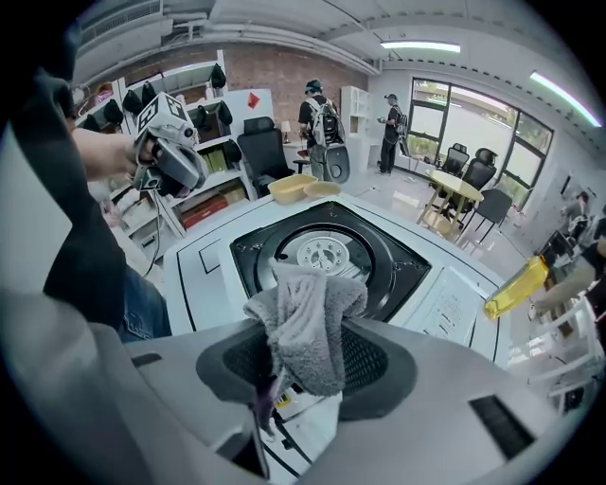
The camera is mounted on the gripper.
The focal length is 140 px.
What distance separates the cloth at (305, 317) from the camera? 7.6 centimeters.
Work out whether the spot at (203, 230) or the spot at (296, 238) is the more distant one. The spot at (203, 230).
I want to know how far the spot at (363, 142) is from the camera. 276.9 centimeters.
